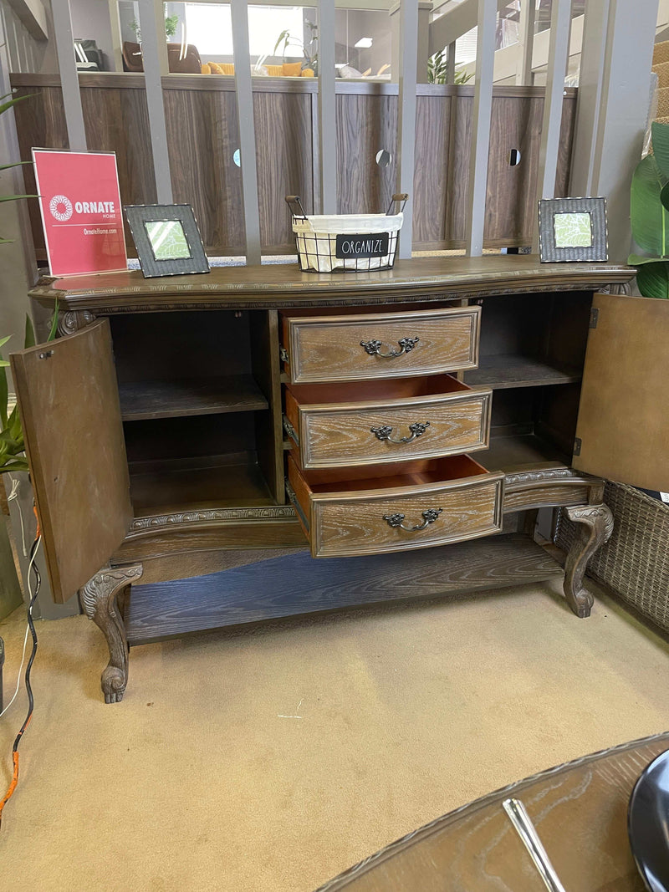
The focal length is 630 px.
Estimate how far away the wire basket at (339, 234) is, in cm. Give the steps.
Edges: (285, 201), (407, 200)
Actual span ≈ 26.7 cm
Span in the image = √((407 - 285)² + (201 - 200)²) = 122 px
Distance = focal length · actual span / span in the image = 630 · 26.7 / 122 = 137.9 cm
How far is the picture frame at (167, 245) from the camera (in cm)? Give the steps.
Edges: (124, 207), (208, 272)
Actual span ≈ 23.0 cm
Span in the image = √((208 - 124)² + (272 - 207)²) = 106 px
Distance = focal length · actual span / span in the image = 630 · 23.0 / 106 = 136.7 cm
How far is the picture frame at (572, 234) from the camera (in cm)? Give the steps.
Edges: (538, 230), (607, 230)
Actual span ≈ 17.0 cm
Span in the image = 607 - 538 = 69 px
Distance = focal length · actual span / span in the image = 630 · 17.0 / 69 = 155.2 cm
